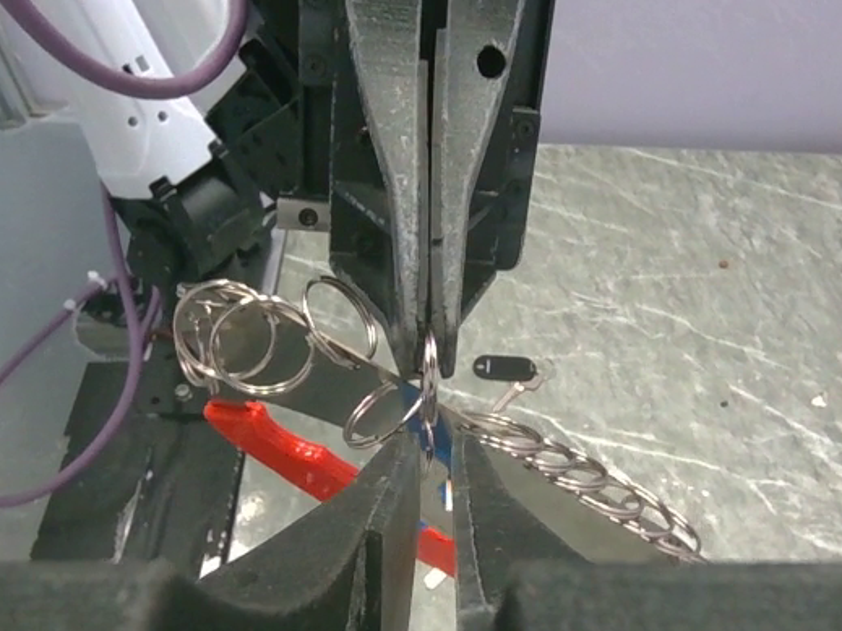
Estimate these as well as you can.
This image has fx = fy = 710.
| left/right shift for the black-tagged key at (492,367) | 0.029 meters right |
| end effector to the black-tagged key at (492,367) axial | 0.269 meters |
